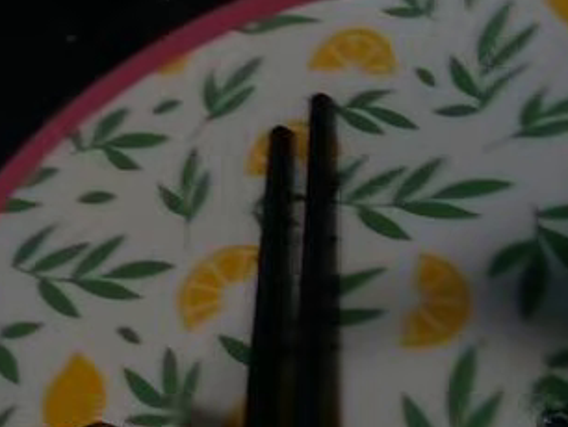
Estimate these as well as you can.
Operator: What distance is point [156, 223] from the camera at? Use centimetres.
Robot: 16.2 cm
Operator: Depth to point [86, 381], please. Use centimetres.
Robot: 14.6 cm
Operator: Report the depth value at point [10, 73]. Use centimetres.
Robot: 23.9 cm
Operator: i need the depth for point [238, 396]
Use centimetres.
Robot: 13.6 cm
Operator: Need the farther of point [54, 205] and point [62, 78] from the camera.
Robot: Point [62, 78]
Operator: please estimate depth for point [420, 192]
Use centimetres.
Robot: 14.9 cm
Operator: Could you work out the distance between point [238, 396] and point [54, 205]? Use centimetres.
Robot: 6.4 cm
